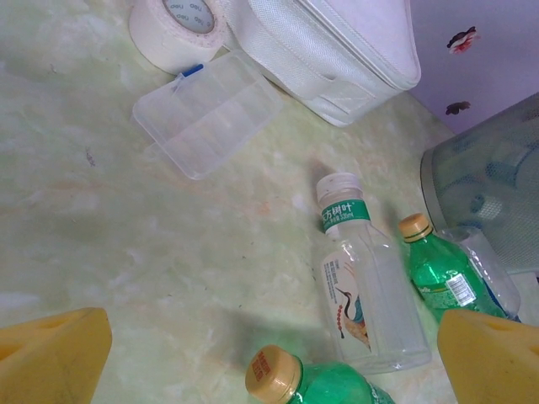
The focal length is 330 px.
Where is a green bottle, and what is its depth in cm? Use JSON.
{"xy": [446, 279], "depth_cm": 33.2}
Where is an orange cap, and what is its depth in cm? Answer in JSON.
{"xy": [274, 370], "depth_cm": 18.0}
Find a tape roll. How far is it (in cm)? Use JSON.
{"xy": [178, 34], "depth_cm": 23.1}
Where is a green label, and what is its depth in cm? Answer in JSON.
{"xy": [352, 209], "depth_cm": 28.0}
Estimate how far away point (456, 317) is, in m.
0.084
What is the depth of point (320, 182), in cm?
30.5
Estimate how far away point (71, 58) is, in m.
0.213
